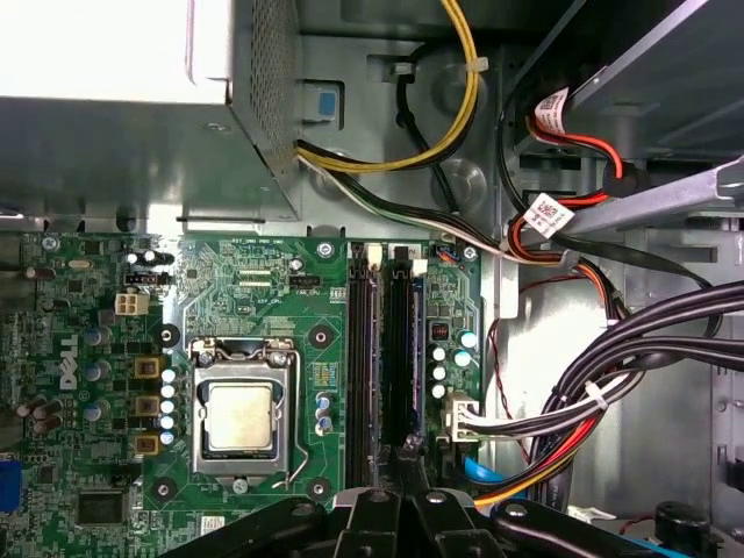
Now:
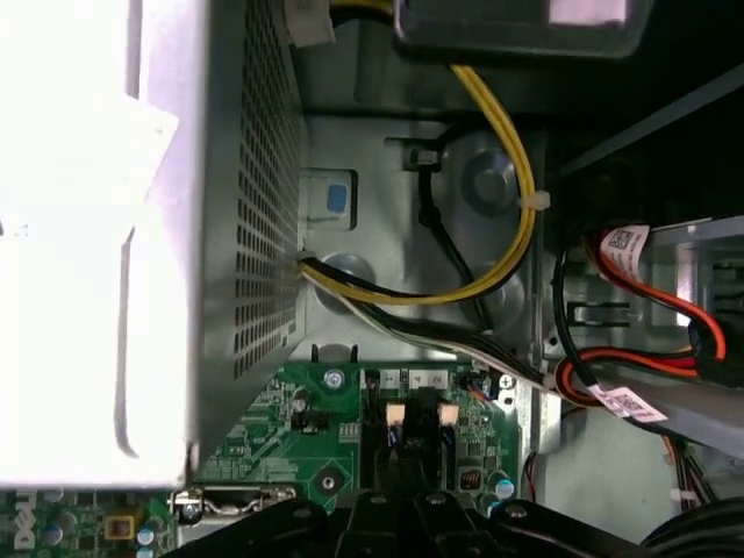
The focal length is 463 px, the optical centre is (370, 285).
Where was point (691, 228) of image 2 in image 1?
[596, 80]
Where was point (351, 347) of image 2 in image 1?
[340, 227]
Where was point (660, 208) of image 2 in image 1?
[577, 74]
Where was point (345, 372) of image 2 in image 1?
[335, 244]
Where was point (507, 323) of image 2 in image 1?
[472, 210]
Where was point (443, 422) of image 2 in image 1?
[415, 274]
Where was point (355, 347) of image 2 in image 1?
[343, 227]
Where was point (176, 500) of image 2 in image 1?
[193, 348]
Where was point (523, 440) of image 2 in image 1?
[487, 308]
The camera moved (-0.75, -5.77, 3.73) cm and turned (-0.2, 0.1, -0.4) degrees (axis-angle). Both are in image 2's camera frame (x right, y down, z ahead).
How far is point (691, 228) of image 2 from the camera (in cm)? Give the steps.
Match in image 1: (596, 80)
Lens distortion: small
With the camera's turn undone = (596, 80) rotated by (0.2, -0.1, 0.4) degrees = (597, 80)
Shift in y = 80 - 228 = -148 px
Pixels from centre = 80 - 285 = -205 px
Depth = (focal length × move down - pixels from centre × move ahead) / shift = (463 × (-5.77) - (-205) × 3.73) / (-148) = (-2671.51 - (-764.65)) / (-148) = -1906.86 / (-148) = 12.9 cm
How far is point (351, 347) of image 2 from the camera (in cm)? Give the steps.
Match in image 1: (340, 227)
Lens distortion: small
With the camera's turn undone = (340, 227) rotated by (0.2, -0.1, 0.4) degrees = (340, 225)
Shift in y = 225 - 347 = -122 px
Pixels from centre = 225 - 285 = -60 px
Depth = (focal length × move down - pixels from centre × move ahead) / shift = (463 × (-5.77) - (-60) × 3.73) / (-122) = (-2671.51 - (-223.8)) / (-122) = -2447.71 / (-122) = 20.1 cm
